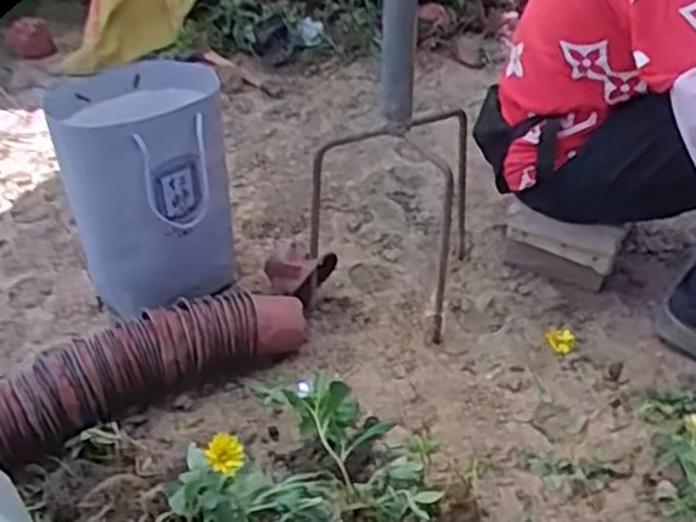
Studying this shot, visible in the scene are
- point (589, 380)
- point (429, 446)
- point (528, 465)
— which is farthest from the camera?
point (589, 380)

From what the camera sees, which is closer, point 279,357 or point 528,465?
point 528,465

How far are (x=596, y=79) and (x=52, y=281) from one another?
872 mm

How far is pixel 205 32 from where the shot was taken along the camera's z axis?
1.965m

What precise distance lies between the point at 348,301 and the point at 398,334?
10.1cm

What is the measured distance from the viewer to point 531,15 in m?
1.078

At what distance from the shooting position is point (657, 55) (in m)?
0.903

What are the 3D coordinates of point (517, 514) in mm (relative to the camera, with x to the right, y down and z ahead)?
(197, 295, 932)

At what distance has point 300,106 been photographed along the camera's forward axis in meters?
1.725

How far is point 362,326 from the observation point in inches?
47.64

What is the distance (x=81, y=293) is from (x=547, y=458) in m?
0.735

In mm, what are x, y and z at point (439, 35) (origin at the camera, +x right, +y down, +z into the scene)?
(224, -551, 1956)

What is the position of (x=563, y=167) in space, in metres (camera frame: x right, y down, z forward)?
(0.299, -0.131, 1.112)

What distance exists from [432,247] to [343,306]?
221 mm

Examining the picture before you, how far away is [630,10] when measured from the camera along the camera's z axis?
0.916m

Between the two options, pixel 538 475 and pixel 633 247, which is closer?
pixel 538 475

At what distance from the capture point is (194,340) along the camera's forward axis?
1.044 meters

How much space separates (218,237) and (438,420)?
0.395 metres

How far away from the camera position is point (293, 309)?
1.137 metres

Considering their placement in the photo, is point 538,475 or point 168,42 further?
point 168,42

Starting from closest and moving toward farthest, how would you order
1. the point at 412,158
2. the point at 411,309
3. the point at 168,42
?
the point at 411,309, the point at 412,158, the point at 168,42

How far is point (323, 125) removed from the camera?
5.630 feet

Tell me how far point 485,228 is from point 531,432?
0.481 metres
